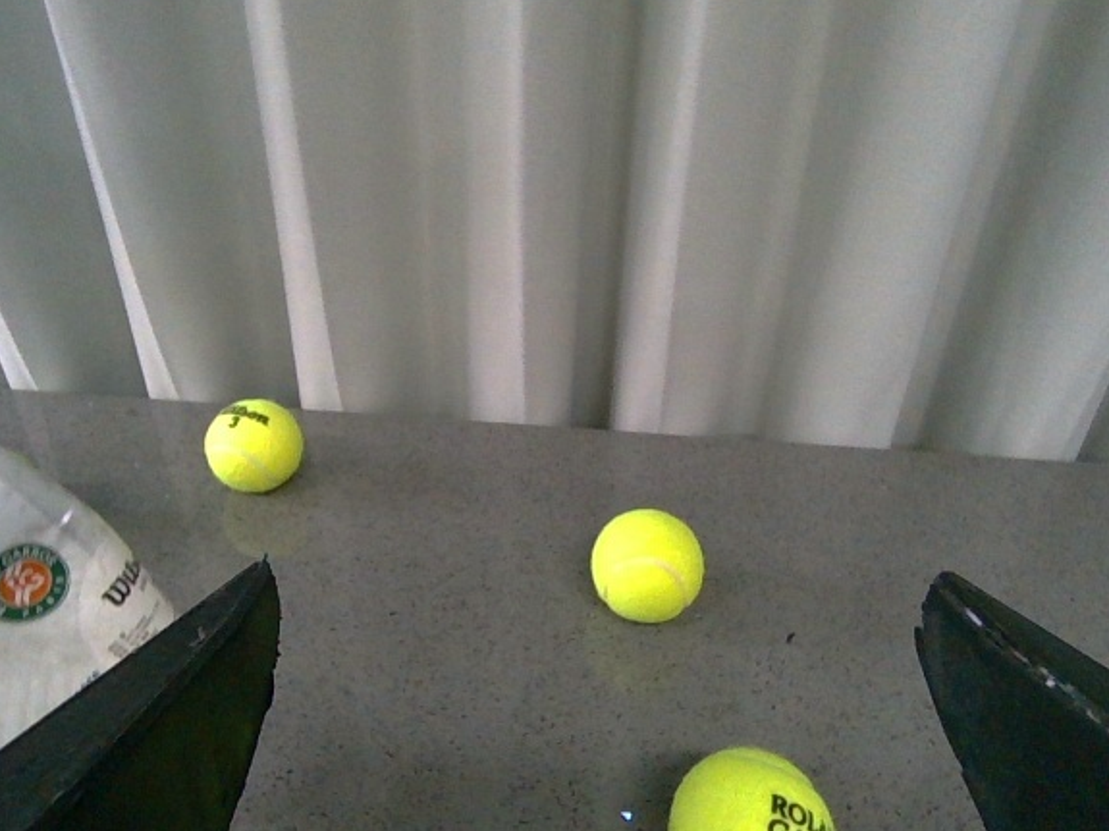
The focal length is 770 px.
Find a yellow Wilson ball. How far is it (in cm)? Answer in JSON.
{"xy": [747, 810], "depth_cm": 29.7}
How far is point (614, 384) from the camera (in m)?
0.671
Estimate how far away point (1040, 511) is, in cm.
58.0
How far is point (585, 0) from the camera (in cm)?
51.3
